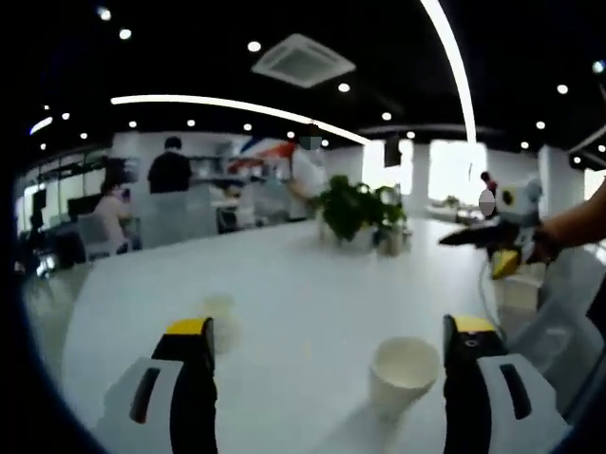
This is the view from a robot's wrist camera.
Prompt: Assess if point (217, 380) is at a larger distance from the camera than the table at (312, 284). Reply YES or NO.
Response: NO

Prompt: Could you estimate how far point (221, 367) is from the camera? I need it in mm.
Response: 243 millimetres

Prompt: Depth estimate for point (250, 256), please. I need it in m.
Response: 0.737 metres

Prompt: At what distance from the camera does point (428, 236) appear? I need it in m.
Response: 1.028 metres

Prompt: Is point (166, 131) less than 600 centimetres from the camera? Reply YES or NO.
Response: YES

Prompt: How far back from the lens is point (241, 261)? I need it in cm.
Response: 69.0 centimetres

